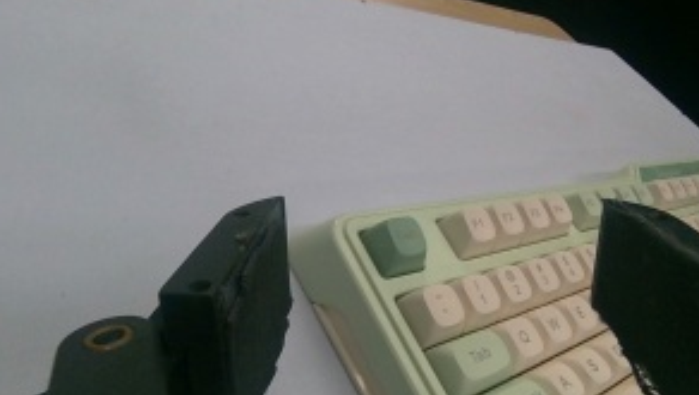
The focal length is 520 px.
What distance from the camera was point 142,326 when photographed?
0.074 meters

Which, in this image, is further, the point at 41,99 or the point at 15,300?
the point at 41,99

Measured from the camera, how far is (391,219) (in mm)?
175

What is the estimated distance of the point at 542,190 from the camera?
24.5cm

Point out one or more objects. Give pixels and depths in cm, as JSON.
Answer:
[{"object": "keyboard", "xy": [530, 300], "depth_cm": 18.5}]

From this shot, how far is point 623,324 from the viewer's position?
92 mm

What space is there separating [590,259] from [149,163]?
0.606 ft

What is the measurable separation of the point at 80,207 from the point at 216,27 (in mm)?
156

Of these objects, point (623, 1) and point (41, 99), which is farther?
point (623, 1)

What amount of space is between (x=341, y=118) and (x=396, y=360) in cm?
16.1

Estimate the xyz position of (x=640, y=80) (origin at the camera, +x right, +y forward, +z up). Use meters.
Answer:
(0.350, 0.605, 0.141)

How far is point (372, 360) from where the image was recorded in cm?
16.2

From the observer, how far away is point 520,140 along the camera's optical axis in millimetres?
356

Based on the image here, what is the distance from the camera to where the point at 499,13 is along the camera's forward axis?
62.9 cm

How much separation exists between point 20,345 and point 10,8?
6.58 inches

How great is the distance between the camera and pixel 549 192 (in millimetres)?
247

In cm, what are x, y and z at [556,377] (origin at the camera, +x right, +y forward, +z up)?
(6.9, 16.5, -6.0)

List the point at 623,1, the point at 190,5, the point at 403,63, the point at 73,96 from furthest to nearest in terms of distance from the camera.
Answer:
the point at 623,1 > the point at 403,63 > the point at 190,5 > the point at 73,96
